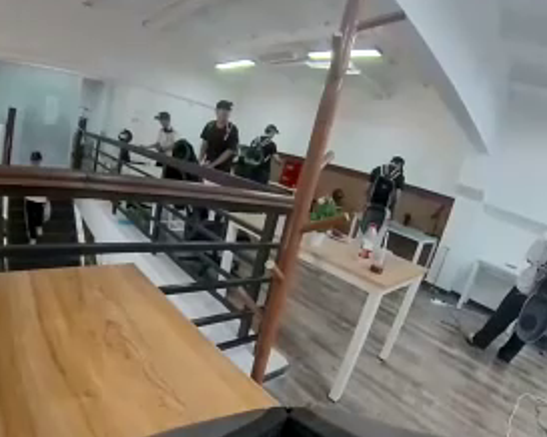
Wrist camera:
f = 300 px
The camera sees point (421,147) at a depth of 4.35 m.
The segment joining point (421,147) and point (309,73) has a length of 2.57 m.
Given point (469,161) and point (309,73), the farther one from the lens is point (309,73).
Relative to the camera, point (67,297) sits at a depth of 0.58 m.
Comparing how far point (529,93) and point (411,75) are from the camera, the farther is point (411,75).
